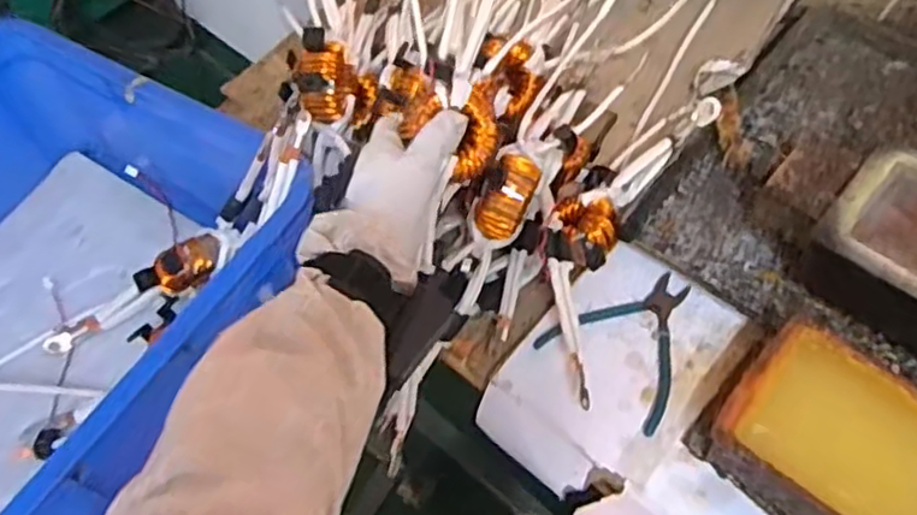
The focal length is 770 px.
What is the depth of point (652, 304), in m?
0.678
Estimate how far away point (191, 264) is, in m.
0.728
